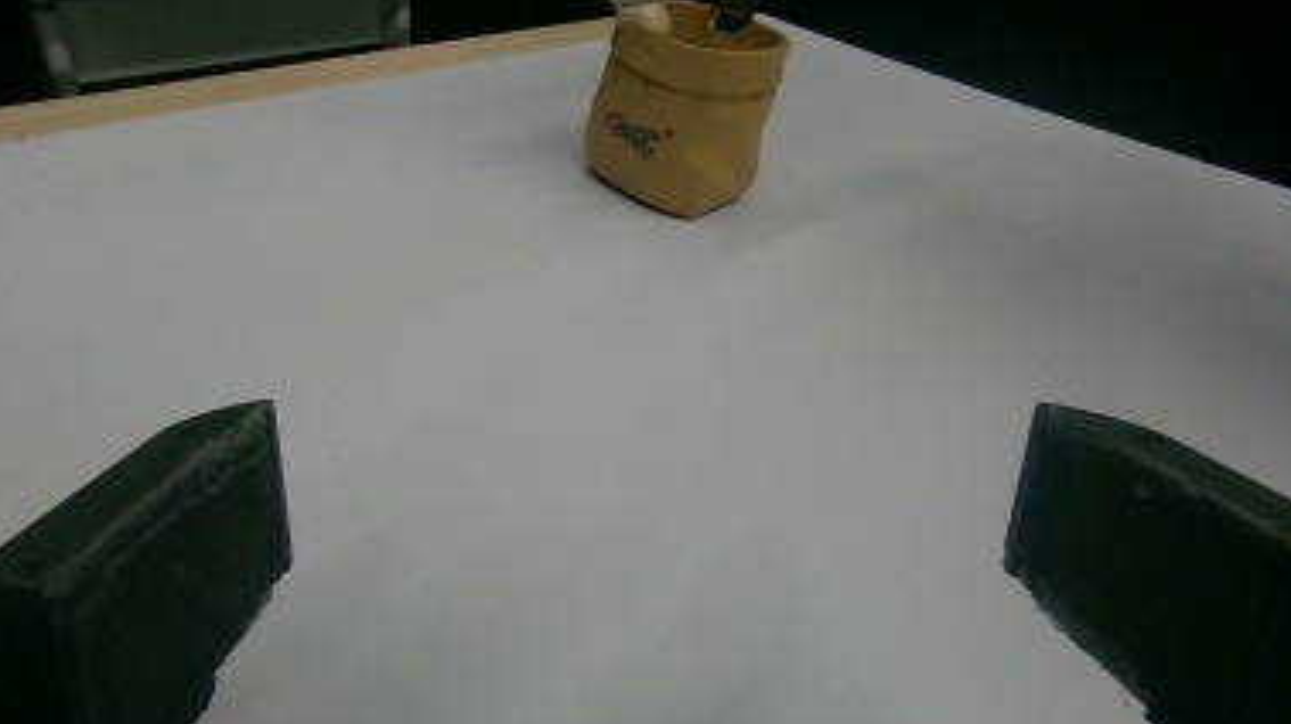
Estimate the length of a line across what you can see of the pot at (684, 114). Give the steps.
Actual size: about 7.7 cm
Opposite edges: (599, 86), (761, 128)
Apparent size = sqrt((761 - 599)^2 + (128 - 86)^2) = 167 px
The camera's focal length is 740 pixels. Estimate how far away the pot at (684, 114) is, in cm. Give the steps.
Distance from the camera = focal length * actual size / apparent size = 740 * 7.7 / 167 = 34.1 cm
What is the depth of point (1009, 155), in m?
0.474
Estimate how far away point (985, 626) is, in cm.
19.9
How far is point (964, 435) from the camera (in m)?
0.258
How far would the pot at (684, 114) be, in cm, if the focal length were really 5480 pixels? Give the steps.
Distance from the camera = focal length * actual size / apparent size = 5480 * 7.7 / 167 = 252.7 cm
